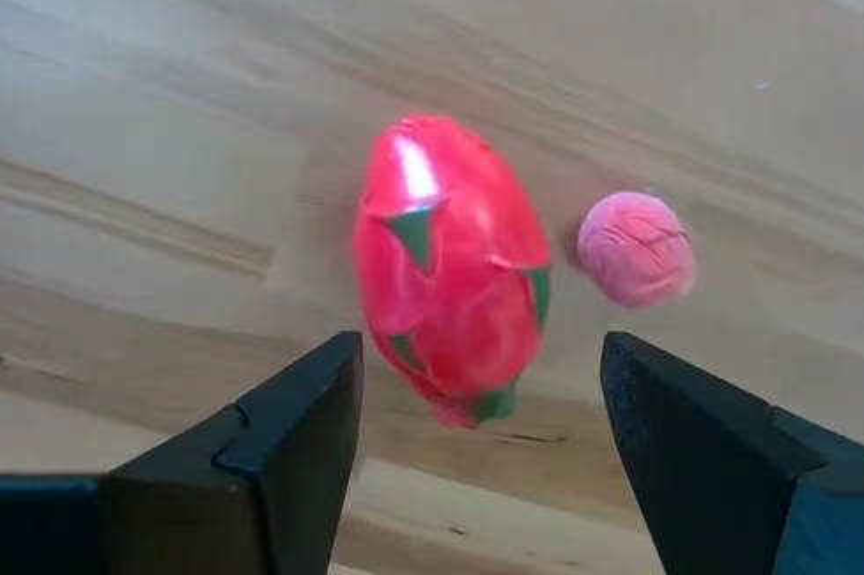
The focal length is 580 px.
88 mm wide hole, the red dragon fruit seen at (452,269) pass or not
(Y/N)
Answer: Y.
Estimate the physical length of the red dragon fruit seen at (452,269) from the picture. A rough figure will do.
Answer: It's about 74 mm long.
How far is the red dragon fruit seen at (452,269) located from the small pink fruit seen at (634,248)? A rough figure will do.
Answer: Looks like 55 mm.
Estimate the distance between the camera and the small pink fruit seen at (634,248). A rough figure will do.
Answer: Somewhere near 147 mm.
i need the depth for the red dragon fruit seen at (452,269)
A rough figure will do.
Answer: I'd say 119 mm.
